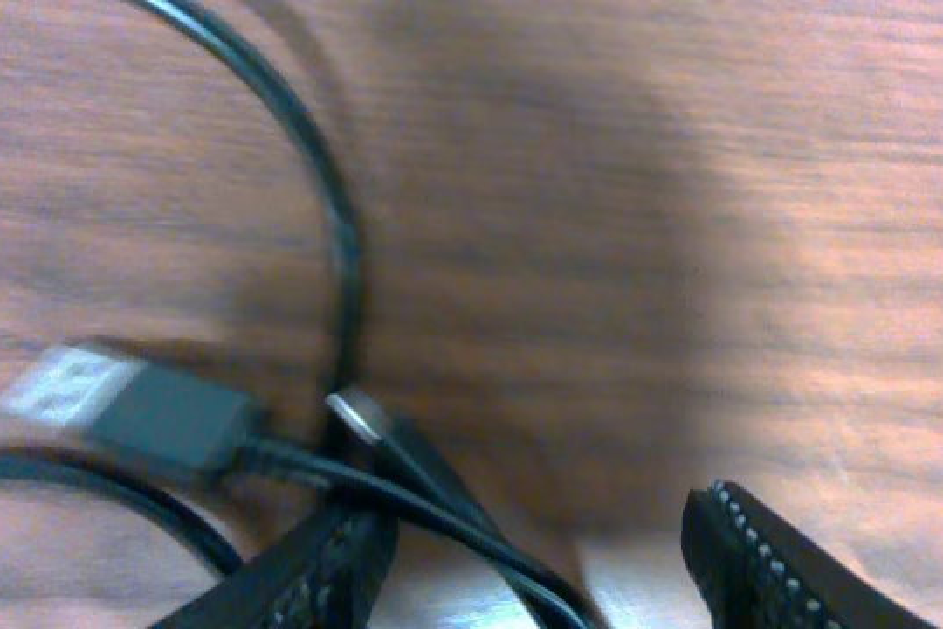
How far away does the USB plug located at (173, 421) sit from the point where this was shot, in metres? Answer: 0.092 metres
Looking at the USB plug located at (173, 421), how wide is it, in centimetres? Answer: 1.6 centimetres
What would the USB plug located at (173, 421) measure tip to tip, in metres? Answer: 0.035 metres
